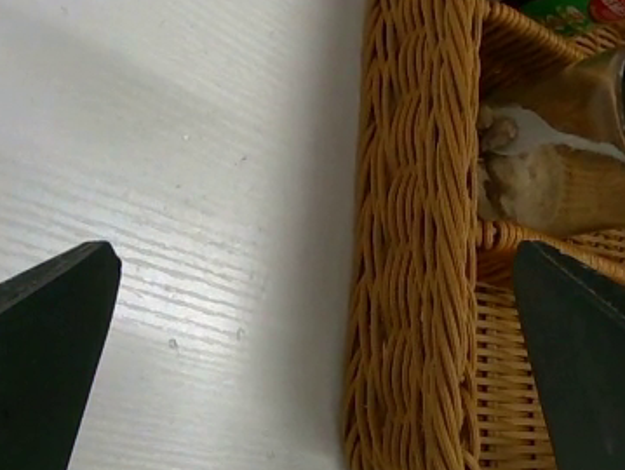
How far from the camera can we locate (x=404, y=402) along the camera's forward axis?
22.3 centimetres

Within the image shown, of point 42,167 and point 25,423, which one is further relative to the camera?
point 42,167

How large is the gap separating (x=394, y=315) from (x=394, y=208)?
0.039 metres

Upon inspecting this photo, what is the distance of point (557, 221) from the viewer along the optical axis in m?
0.260

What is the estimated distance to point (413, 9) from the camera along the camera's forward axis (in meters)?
0.264

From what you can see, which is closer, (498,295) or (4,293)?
(4,293)

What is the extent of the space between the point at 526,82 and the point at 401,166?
0.230 ft

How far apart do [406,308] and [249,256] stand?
5.7 centimetres

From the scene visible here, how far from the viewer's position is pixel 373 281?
0.250m

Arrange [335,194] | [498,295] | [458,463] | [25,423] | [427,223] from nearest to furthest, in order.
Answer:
1. [25,423]
2. [458,463]
3. [427,223]
4. [335,194]
5. [498,295]

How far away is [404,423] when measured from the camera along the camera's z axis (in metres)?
0.222

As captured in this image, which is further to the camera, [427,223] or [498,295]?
[498,295]

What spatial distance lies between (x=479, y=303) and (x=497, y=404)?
42mm

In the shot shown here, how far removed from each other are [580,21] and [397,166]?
111 mm

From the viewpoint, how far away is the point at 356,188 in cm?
27.0

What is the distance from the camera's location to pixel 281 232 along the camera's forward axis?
0.815ft

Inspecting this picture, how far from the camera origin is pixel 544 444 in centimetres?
29.9

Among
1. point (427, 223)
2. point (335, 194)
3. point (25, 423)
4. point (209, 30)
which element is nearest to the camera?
point (25, 423)

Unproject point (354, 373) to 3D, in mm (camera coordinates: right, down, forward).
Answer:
(15, 49, 248)

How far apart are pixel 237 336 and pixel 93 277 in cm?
9.7

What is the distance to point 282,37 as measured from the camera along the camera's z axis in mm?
262

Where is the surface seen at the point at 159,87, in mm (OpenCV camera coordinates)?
(-52, -50, 229)

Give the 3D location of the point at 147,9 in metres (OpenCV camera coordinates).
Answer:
(-0.057, -0.078, 0.231)
